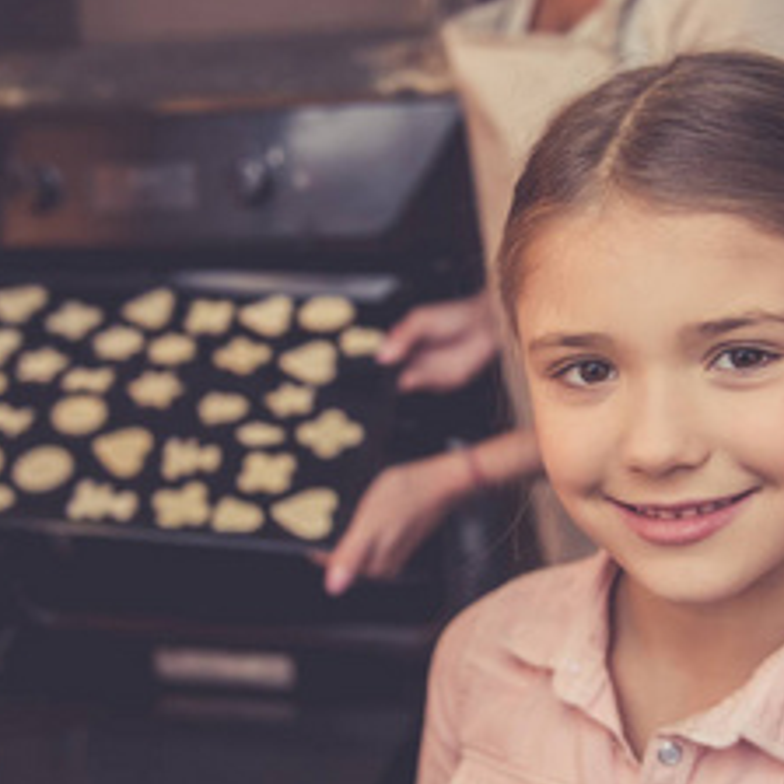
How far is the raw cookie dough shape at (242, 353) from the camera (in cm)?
146.8
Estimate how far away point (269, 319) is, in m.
1.51
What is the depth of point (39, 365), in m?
1.52
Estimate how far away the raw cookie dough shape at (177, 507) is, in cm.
131.5
